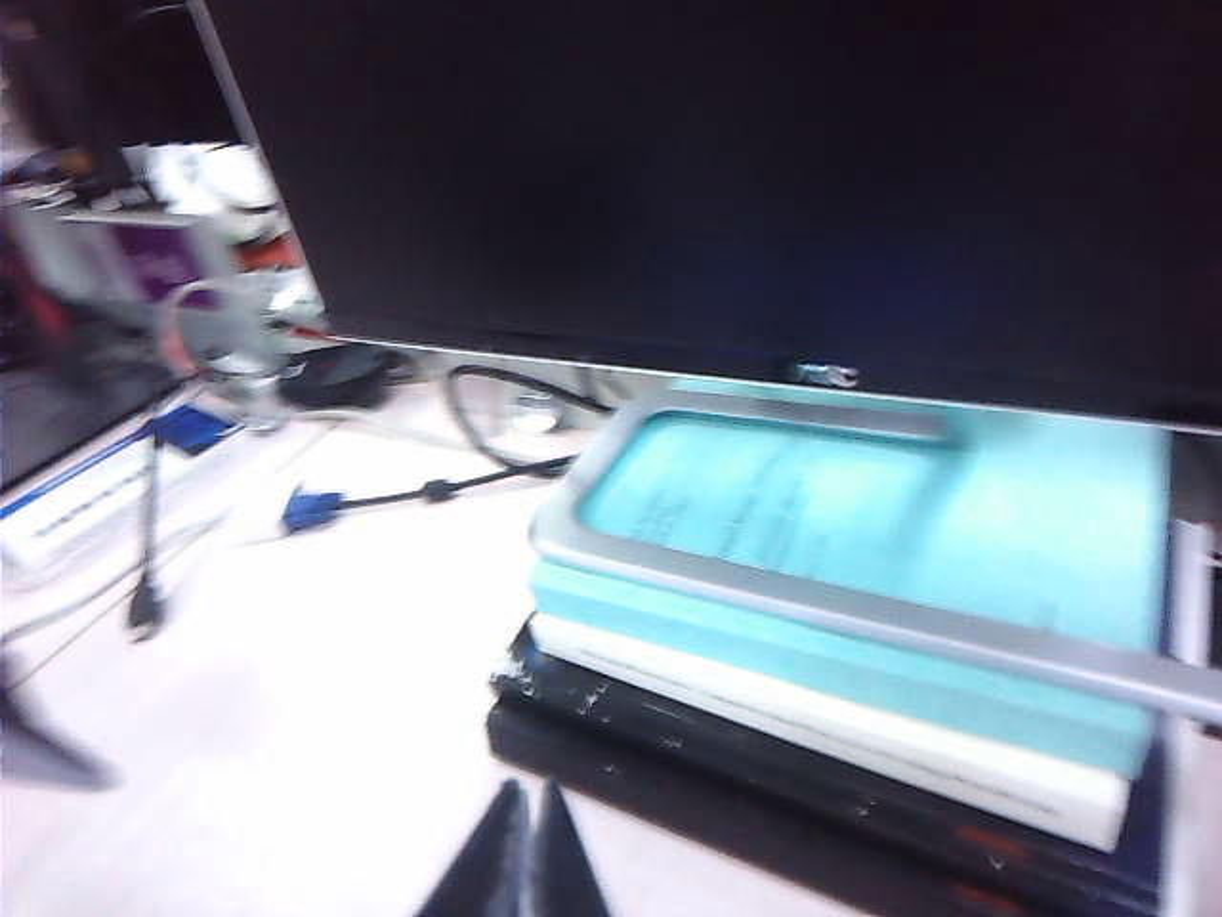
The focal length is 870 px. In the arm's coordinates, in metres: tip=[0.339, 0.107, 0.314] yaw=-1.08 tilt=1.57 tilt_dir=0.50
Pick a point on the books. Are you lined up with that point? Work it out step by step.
Books: pixel (852, 658)
Where the gripper would land if it went straight down: below the picture
Gap right in the picture ≈ 0.070 m
Gap up in the picture ≈ 0.190 m
Picture right, in the arm's axes = (cos(yaw), sin(yaw)) = (cos(-1.08), sin(-1.08)) = (0.471, -0.882)
Picture up, in the arm's axes = (-sin(yaw), cos(yaw)) = (0.882, 0.471)
Move = gap right * picture right + gap up * picture up = 0.070 * (0.471, -0.882) + 0.190 * (0.882, 0.471) = (0.201, 0.028) m
New position = tip + move = (0.339, 0.107) + (0.201, 0.028) = (0.540, 0.135) m
Length of the move = sqrt(0.201^2 + 0.028^2) = 0.203 m
Lined up (within 0.02 m)? 0.203 >= 0.02, so no
